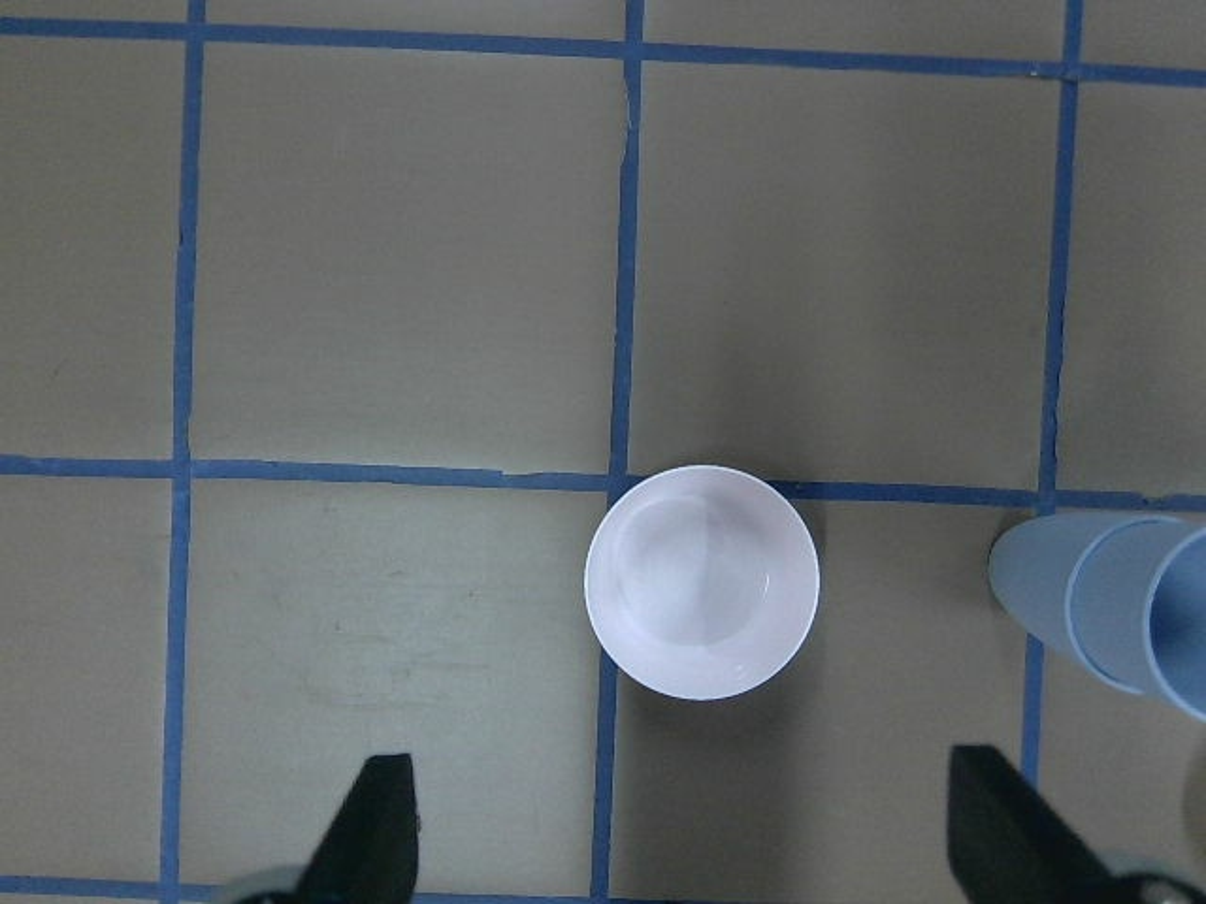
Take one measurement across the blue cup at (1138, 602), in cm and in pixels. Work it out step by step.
True size ~ 7.0 cm
Endpoints: (1138, 524), (1138, 690)
Size in pixels = 690 - 524 = 166 px
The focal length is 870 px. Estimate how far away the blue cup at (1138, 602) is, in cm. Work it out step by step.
Depth = focal length * true size / size in pixels = 870 * 7.0 / 166 = 36.7 cm
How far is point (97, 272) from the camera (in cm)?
47.7
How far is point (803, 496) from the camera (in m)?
0.486
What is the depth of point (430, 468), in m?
0.482
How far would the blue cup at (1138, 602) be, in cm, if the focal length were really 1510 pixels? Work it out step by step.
Depth = focal length * true size / size in pixels = 1510 * 7.0 / 166 = 63.7 cm
